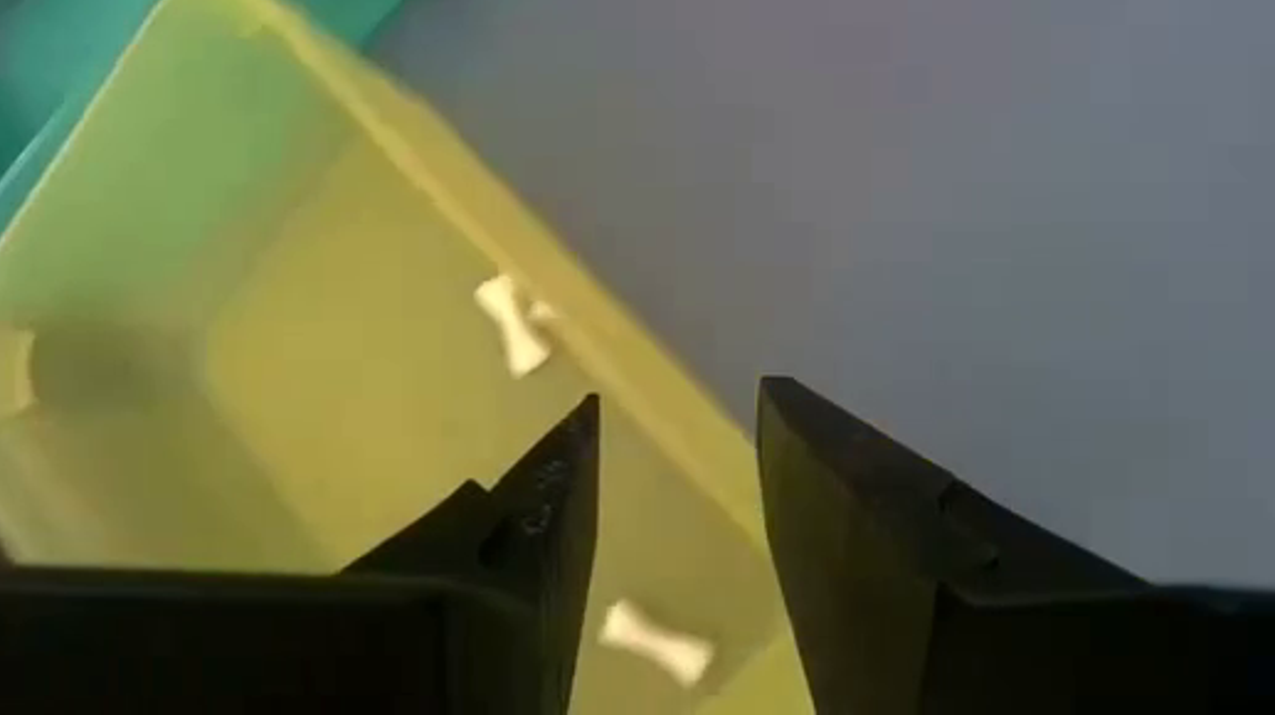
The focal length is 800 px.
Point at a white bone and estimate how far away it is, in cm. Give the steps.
Location: (679, 652)
Edge pixels: (604, 616), (707, 670)
Span in pixels = √((707 - 604)² + (670 - 616)²) = 116 px
Real span ≈ 2.6 cm
Depth = focal length · real span / span in pixels = 800 · 2.6 / 116 = 17.9 cm
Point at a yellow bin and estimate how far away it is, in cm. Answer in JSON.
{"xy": [223, 385], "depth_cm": 23.2}
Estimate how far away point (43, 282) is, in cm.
18.9
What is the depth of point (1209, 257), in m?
0.15
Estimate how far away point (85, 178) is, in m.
0.18
